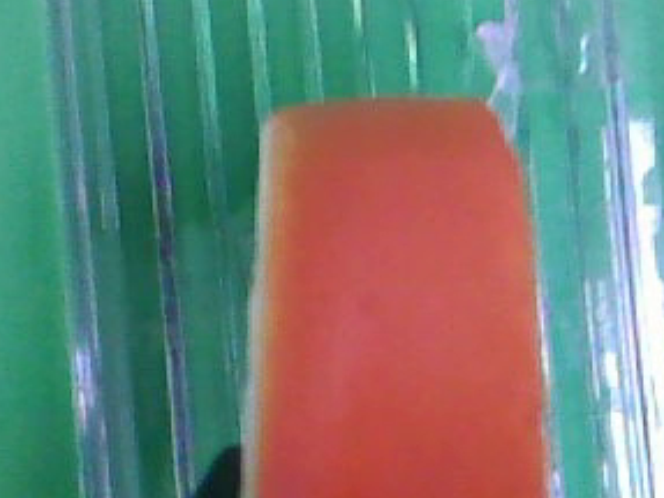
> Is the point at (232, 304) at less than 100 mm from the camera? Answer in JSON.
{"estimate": false}
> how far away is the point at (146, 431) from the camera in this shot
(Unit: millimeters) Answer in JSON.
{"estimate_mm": 228}
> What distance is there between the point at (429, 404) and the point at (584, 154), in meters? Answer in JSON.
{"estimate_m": 0.179}
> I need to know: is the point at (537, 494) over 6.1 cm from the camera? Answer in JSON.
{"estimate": true}
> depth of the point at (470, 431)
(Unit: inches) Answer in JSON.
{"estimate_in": 3.0}
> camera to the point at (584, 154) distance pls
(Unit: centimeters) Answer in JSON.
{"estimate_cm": 24.7}
